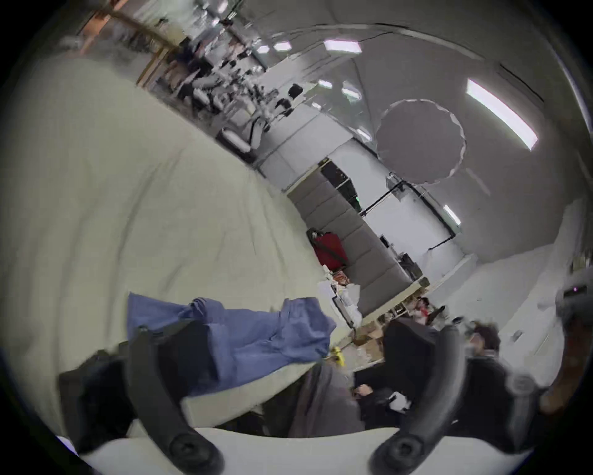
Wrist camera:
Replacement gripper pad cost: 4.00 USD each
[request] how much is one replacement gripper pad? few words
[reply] 4.00 USD each
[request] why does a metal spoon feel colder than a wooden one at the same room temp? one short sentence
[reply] Metal conducts heat away from your hand faster than wood does.
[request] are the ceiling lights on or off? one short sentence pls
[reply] The ceiling lights are on.
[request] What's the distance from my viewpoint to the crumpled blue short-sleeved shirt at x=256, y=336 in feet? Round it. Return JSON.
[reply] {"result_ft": 1}
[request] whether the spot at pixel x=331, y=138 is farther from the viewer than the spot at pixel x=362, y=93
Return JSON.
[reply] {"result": false}
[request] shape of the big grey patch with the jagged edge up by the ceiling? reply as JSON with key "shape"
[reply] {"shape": "round"}
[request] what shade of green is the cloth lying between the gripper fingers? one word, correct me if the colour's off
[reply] Blue
